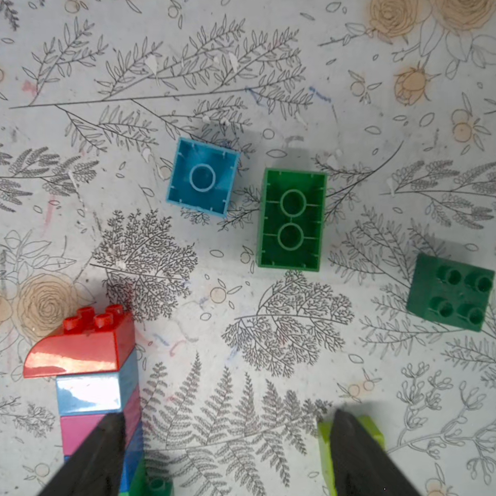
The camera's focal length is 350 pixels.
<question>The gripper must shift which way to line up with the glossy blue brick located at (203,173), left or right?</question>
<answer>left</answer>
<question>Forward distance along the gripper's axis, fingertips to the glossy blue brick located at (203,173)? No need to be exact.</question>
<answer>11 centimetres</answer>
